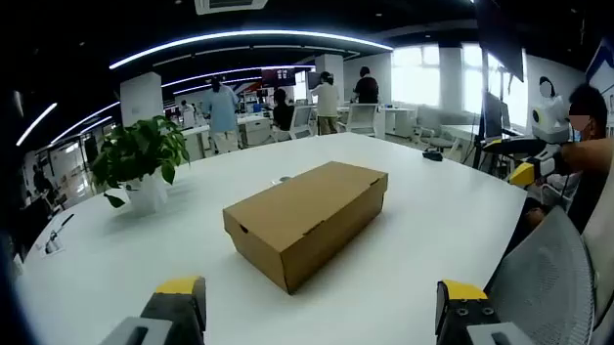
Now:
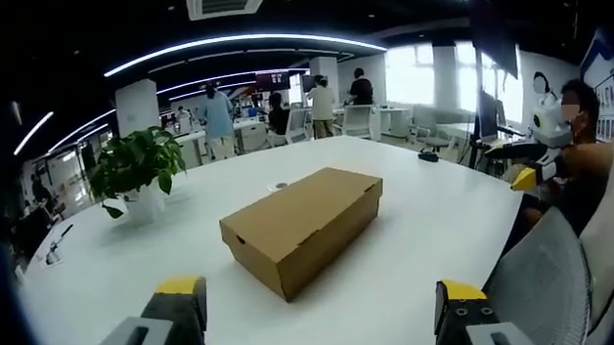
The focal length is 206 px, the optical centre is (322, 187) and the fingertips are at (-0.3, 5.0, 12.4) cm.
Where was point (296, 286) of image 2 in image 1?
[299, 278]
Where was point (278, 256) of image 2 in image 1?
[282, 245]
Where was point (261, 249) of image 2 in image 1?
[264, 239]
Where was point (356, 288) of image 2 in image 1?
[359, 283]
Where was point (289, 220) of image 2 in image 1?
[294, 210]
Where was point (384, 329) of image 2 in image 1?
[386, 326]
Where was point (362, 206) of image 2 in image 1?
[366, 200]
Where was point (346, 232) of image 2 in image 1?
[349, 226]
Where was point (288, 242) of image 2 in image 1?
[292, 233]
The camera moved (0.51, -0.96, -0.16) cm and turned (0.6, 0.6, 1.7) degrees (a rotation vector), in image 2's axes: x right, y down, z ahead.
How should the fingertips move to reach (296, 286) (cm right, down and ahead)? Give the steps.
Match in image 1: (299, 278)
Lens distortion: small
With the camera's turn undone = (299, 278) rotated by (-0.6, -0.6, -1.7) degrees = (299, 281)
Shift in y = 281 - 286 = -5 px, too small to triangulate
Depth by eye ≈ 27.5 cm
Right of the camera ≈ -3.8 cm
Down from the camera ≈ 14.6 cm
From the fingertips = (right, down, depth) - fingertips = (-3.8, 14.6, 27.5) - (-0.3, 5.0, 12.4) = (-3.5, 9.6, 15.1) cm
Between the fingers? no
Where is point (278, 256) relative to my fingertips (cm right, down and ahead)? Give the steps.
Match in image 1: (282, 245)
Lens distortion: small
With the camera's turn undone = (282, 245) rotated by (-0.6, -0.6, -1.7) degrees = (281, 249)
Shift in y = 249 - 256 = -7 px, too small to triangulate
Depth by eye ≈ 23.6 cm
Right of the camera ≈ -5.4 cm
Down from the camera ≈ 8.4 cm
From the fingertips = (right, down, depth) - fingertips = (-5.4, 8.4, 23.6) - (-0.3, 5.0, 12.4) = (-5.1, 3.4, 11.2) cm
Between the fingers? no
